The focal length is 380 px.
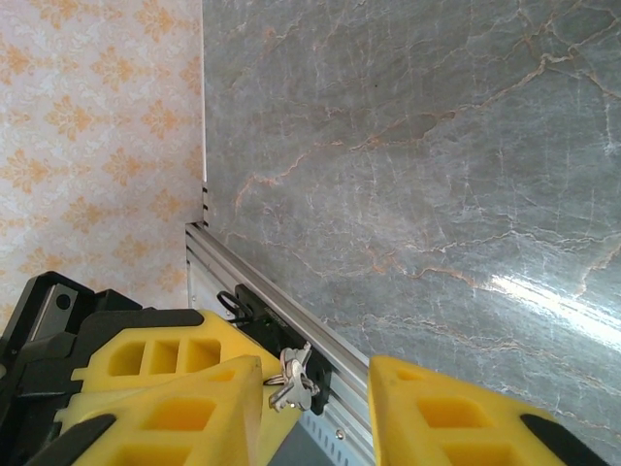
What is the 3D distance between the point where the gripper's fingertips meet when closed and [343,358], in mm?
288

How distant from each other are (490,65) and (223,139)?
36.4cm

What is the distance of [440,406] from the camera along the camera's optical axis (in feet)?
0.233

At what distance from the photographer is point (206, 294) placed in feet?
2.116

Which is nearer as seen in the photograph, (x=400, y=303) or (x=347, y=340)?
(x=400, y=303)

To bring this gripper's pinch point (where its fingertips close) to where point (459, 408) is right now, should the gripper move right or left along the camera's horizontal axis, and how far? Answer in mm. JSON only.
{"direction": "right", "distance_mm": 26}

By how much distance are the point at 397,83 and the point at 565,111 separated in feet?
0.363

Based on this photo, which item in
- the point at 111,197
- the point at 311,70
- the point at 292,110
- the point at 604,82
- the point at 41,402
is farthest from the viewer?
the point at 111,197

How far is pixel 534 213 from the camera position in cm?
20.4

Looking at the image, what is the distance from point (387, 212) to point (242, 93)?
25.3cm

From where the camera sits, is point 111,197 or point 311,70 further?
point 111,197

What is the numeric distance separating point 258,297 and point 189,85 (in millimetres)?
365

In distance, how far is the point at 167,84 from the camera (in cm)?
58.7

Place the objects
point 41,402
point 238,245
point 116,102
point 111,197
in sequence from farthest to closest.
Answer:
point 111,197 → point 116,102 → point 238,245 → point 41,402

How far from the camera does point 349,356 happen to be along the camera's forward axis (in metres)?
0.356

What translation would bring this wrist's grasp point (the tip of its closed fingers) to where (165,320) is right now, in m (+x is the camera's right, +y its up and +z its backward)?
(-0.049, 0.006, -0.029)

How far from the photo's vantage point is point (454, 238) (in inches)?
9.70

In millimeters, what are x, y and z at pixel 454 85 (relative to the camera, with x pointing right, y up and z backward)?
(85, 87, -229)

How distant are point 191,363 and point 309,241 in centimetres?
26.7

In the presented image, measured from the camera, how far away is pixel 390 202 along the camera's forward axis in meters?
0.285

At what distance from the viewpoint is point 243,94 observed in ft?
1.443

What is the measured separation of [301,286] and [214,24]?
34.0 centimetres

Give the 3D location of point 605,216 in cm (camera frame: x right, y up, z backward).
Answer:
(13.8, 0.7, -17.8)

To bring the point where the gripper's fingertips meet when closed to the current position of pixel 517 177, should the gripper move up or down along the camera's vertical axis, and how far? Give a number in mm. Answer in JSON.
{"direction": "up", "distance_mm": 64}

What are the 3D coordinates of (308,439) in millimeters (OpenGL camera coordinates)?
(-8, -248, -447)

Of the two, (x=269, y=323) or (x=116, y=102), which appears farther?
(x=116, y=102)

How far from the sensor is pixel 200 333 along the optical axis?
0.120m
